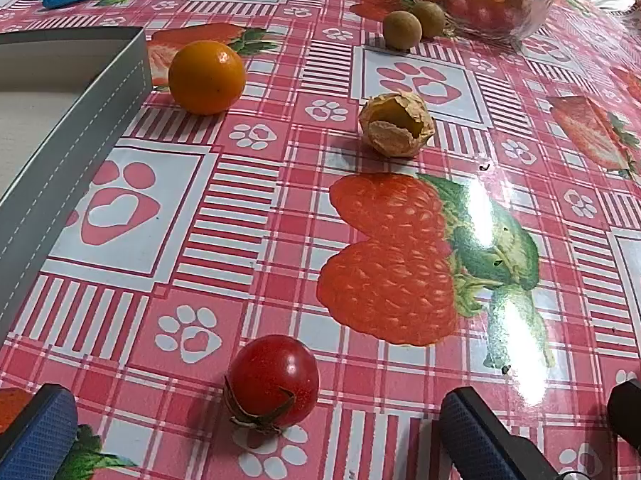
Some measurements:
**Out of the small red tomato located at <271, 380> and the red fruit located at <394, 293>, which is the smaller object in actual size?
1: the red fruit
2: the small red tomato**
2

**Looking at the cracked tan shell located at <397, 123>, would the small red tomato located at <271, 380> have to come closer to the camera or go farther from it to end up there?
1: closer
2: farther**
2

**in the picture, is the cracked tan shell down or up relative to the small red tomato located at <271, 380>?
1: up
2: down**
1

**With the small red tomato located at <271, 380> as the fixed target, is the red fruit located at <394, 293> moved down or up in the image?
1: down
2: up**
1

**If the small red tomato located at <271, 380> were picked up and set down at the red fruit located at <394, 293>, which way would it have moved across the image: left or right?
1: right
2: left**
1

